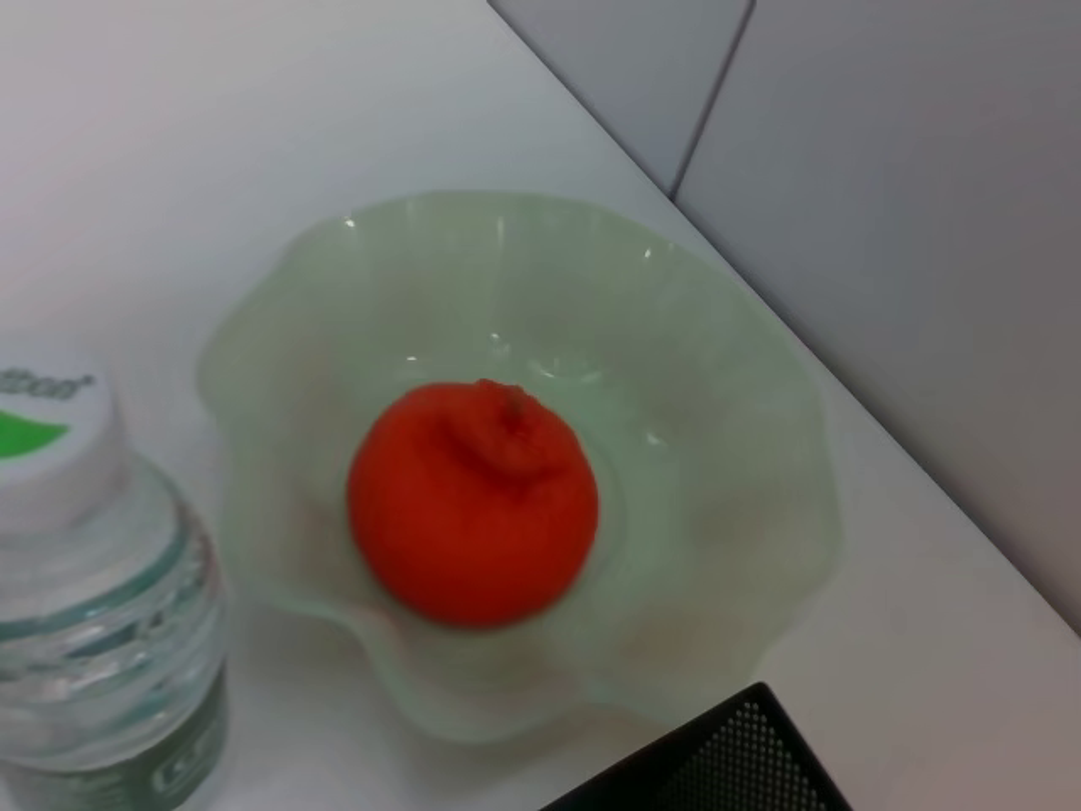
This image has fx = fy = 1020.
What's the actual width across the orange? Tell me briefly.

About 85 mm, judging by the image.

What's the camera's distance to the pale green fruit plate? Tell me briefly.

Roughly 410 mm.

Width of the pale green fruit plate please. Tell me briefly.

Maybe 221 mm.

